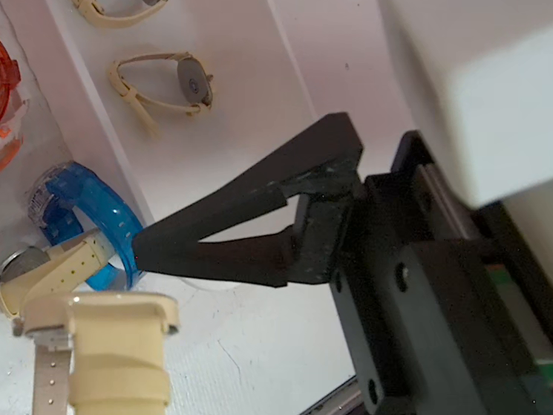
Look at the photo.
> Answer this for the image: the point at (66, 324) closer to the camera than the point at (122, 70)? Return a boolean.
True
> What is the distance between the point at (4, 214) and the cream-strapped watch near (119, 402), measured point to point?
20.6 centimeters
> Tell me the distance from the camera to the cream-strapped watch near (119, 402).
8.8 centimeters
> Depth of the point at (4, 214) from the viewer?
25.1 centimeters
> How much further from the lens than the point at (531, 85) is the point at (264, 209)?
9.2 centimeters
> When you look at this photo, can you tell me which of the two, the point at (218, 336) or the point at (116, 367), is positioned farther away from the camera that took it?
The point at (218, 336)
